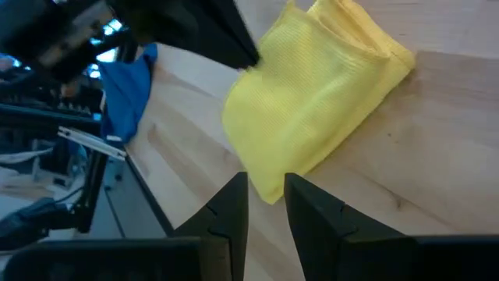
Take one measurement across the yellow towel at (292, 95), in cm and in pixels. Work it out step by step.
Physical size ≈ 14.2 cm
Endpoints: (238, 153), (368, 16)
Apparent size = √((368 - 238)² + (153 - 16)²) = 189 px
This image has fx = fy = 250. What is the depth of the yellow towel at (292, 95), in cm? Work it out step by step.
Depth = focal length × physical size / apparent size = 250 × 14.2 / 189 = 18.8 cm
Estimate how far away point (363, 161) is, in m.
0.176
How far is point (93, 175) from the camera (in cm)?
61.6
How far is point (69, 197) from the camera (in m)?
0.638
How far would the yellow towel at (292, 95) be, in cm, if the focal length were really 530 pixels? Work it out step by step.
Depth = focal length × physical size / apparent size = 530 × 14.2 / 189 = 39.8 cm
